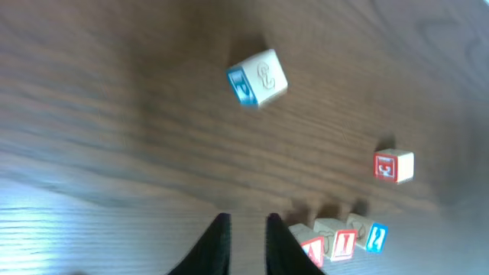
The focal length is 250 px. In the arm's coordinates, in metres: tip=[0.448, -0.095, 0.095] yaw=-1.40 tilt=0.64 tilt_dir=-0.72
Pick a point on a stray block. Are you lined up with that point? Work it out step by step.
Stray block: pixel (340, 236)
Spot straight below the gripper: (176, 174)
Error right in the image ≈ 0.142 m
Error up in the image ≈ -0.068 m
Image right, in the arm's axes = (cos(yaw), sin(yaw)) = (cos(-1.40), sin(-1.40)) = (0.170, -0.985)
Image up, in the arm's axes = (-sin(yaw), cos(yaw)) = (0.985, 0.170)
Move = error right × image right + error up × image up = 0.142 × (0.170, -0.985) + (-0.068) × (0.985, 0.170) = (-0.043, -0.151) m
Goal = tip + move = (0.448, -0.095) + (-0.043, -0.151) = (0.405, -0.246) m
Distance to move = √((-0.043)² + (-0.151)²) = 0.157 m
Lined up (within 0.02 m)? 0.157 ≥ 0.02, so no
